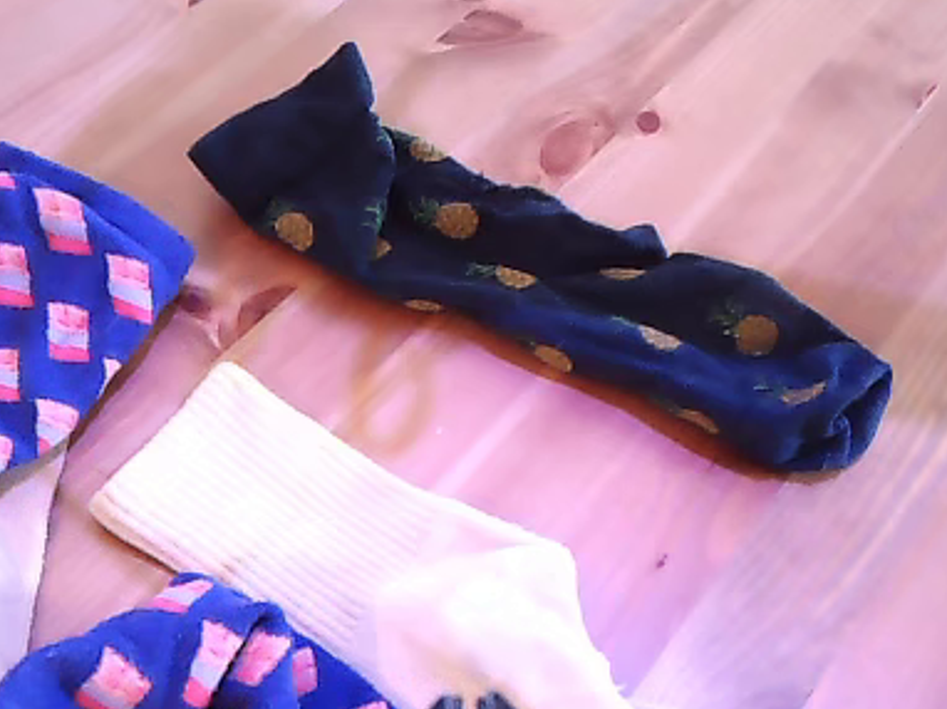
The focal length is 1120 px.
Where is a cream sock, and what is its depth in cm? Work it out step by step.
Position in the image: (442, 598)
Edges: (391, 700), (492, 518)
Apparent size = √((492 - 391)² + (700 - 518)²) = 208 px
Actual size ≈ 6.6 cm
Distance = focal length · actual size / apparent size = 1120 · 6.6 / 208 = 35.5 cm
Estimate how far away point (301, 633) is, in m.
0.35
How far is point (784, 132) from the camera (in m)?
0.48
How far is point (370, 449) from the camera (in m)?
0.39
